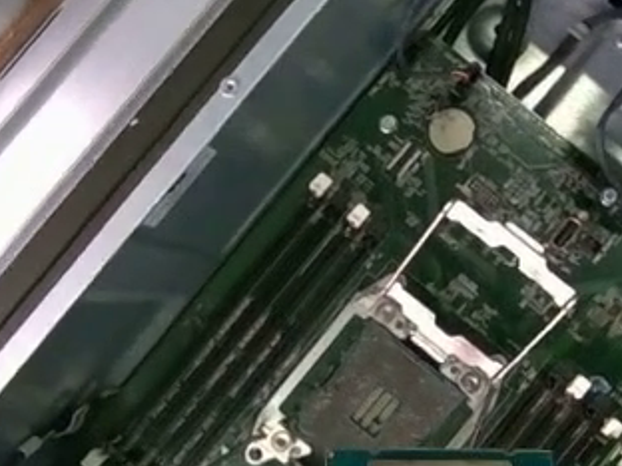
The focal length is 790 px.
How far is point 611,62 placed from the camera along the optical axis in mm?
352

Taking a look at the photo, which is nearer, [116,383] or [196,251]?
[196,251]

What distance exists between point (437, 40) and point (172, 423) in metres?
0.202

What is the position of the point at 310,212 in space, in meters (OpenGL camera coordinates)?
(0.000, 0.009, -0.344)

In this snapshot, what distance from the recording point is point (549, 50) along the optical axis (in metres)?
0.360

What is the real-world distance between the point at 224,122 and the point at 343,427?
17.7 cm

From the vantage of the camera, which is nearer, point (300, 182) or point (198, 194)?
point (198, 194)

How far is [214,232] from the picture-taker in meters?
0.312

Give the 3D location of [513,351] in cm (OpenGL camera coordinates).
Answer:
(8.7, -5.1, -33.2)

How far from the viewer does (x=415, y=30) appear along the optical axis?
34.9cm

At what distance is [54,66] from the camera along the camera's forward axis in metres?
0.390

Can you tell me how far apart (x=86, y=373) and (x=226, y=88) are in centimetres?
15.6

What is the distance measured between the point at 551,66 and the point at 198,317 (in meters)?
0.194

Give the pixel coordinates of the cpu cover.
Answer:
[497, 279]

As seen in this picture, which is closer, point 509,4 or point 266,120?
point 266,120

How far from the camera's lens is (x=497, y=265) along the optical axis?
1.103ft

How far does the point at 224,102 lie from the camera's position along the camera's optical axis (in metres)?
0.201

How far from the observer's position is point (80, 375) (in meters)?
0.309
